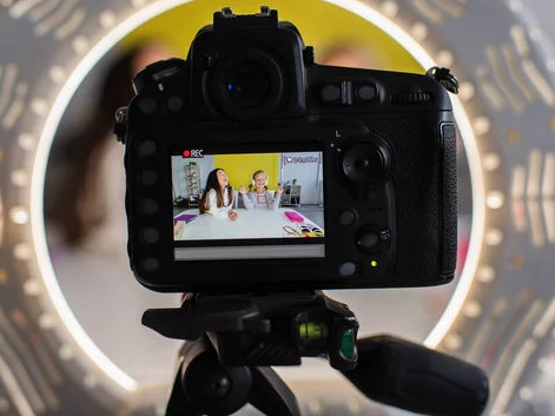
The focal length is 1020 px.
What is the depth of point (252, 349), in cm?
45.1
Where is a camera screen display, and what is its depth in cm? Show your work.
Position in the image: (248, 204)
Endpoints: (173, 203), (323, 205)
Span in pixels = √((323 - 173)² + (205 - 203)²) = 150 px
Real span ≈ 6.8 cm
Depth = focal length · real span / span in pixels = 1020 · 6.8 / 150 = 46.2 cm
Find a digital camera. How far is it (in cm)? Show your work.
Position in the image: (288, 167)
Endpoints: (118, 137), (455, 191)
Span in pixels = √((455 - 118)² + (191 - 137)²) = 341 px
Real span ≈ 15.3 cm
Depth = focal length · real span / span in pixels = 1020 · 15.3 / 341 = 45.8 cm
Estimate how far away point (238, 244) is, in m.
0.463
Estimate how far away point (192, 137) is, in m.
0.453
